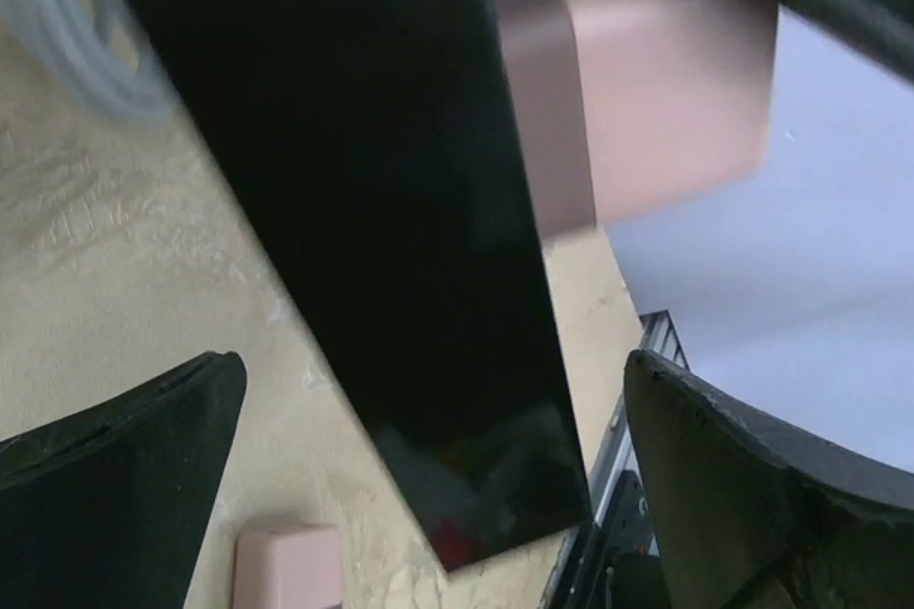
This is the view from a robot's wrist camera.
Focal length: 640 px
Two claims: the pink boxy plug is to the left of the black oblong power strip, or the pink boxy plug is to the right of the black oblong power strip, from the camera's view. Which direction appears in the false claim: left or right?
Left.
If you slide a card upward over the picture from the bottom, which of the pink boxy plug or the black oblong power strip disappears sooner?
The black oblong power strip.
Moving your eyes downward from the top of the picture, which do you hit first: the pink boxy plug or the black oblong power strip?
The pink boxy plug.
To wedge a folded napkin into the gap between the pink boxy plug and the black oblong power strip, which side of the pink boxy plug should it go against, from the camera's view: left or right?
Left.
